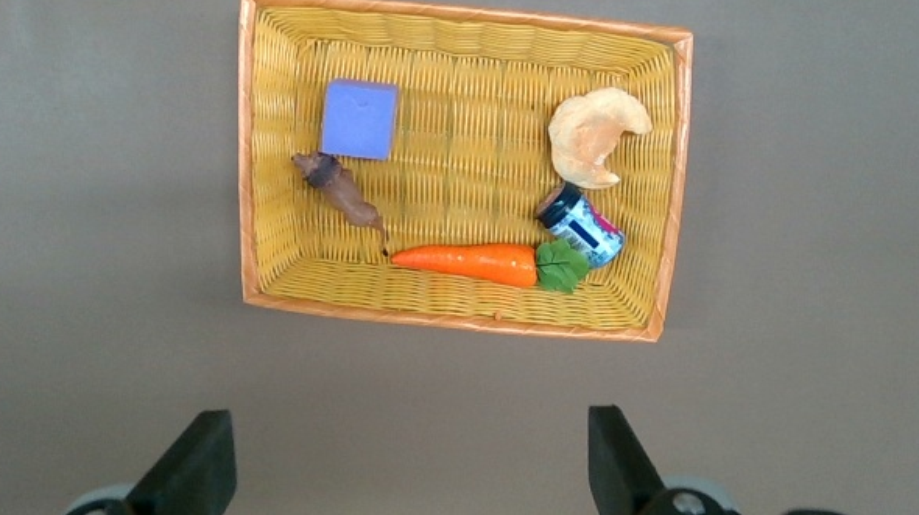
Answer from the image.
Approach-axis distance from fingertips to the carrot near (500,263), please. Roughly 41.0 cm.
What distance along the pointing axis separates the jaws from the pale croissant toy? Roughly 38.5 cm.
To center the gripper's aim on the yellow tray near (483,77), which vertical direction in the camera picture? Up.
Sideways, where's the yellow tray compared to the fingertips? Right: 4.3 cm.
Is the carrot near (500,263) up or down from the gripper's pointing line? Down.
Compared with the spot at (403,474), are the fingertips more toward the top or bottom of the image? Top.
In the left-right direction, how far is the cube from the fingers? Left: 6.8 cm.
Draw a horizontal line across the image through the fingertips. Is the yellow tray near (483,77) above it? Yes.
